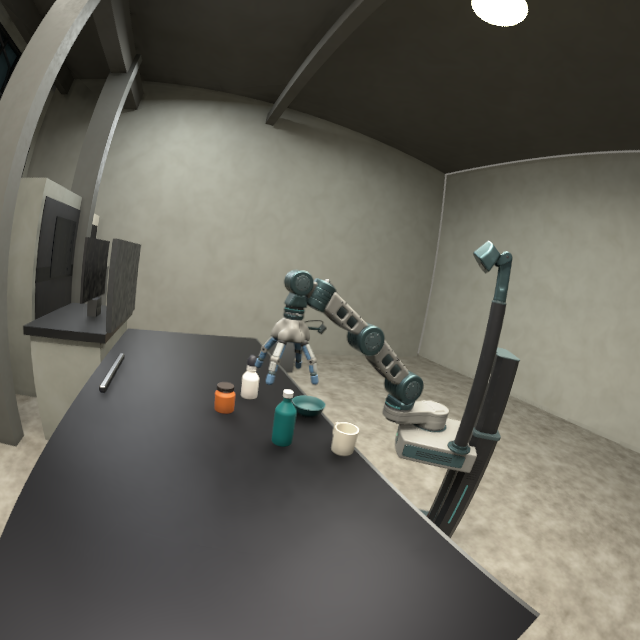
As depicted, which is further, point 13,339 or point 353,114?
point 353,114

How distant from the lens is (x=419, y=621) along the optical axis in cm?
31.3

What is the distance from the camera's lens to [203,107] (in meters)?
3.656

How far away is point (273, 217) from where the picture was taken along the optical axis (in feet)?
14.891

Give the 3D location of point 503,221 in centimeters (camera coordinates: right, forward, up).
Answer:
(341.4, 468.3, 183.3)

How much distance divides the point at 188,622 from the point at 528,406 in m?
5.131

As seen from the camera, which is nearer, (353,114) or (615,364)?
(615,364)

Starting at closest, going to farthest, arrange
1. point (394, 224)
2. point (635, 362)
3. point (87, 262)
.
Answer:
1. point (87, 262)
2. point (635, 362)
3. point (394, 224)

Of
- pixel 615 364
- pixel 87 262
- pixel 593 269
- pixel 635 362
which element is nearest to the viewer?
pixel 87 262

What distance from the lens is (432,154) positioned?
5.021 metres

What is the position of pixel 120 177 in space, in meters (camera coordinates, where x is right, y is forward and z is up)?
(-2.941, 3.415, 2.101)

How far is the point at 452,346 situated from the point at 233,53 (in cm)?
629.1

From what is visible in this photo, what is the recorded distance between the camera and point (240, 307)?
4.619 m

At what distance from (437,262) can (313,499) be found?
6421 millimetres

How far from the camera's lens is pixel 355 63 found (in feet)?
9.158

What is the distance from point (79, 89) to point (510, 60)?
19.682ft

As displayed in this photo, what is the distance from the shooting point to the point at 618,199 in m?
2.610

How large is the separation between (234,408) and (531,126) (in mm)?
4994

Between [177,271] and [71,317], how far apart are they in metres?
2.519

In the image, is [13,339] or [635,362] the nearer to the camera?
[13,339]

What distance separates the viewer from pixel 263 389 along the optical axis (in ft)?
4.263

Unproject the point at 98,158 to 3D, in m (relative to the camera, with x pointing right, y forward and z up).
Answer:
(-2.525, 2.430, 1.841)

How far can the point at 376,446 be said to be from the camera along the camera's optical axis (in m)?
2.490
